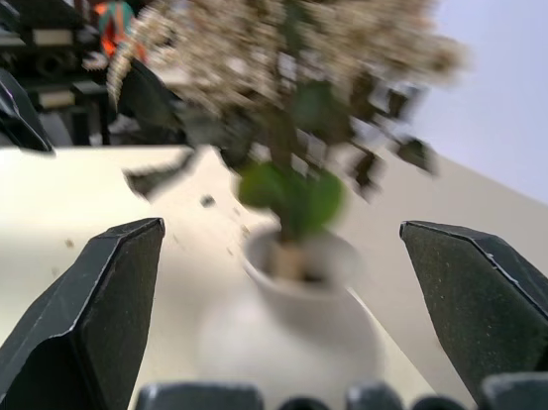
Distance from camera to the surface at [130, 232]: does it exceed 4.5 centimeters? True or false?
True
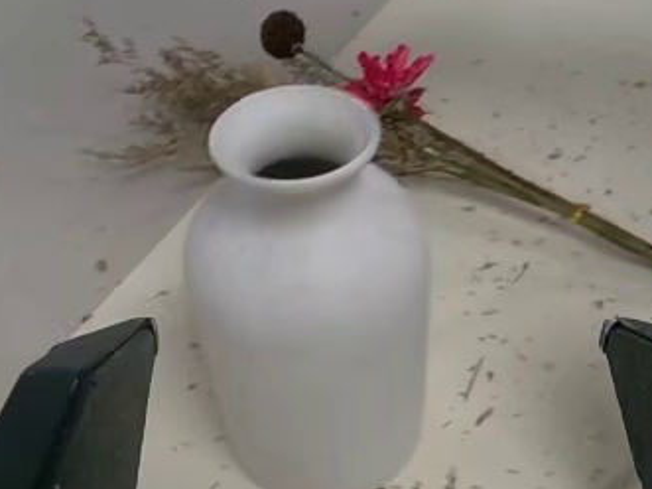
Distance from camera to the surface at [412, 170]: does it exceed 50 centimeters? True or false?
False
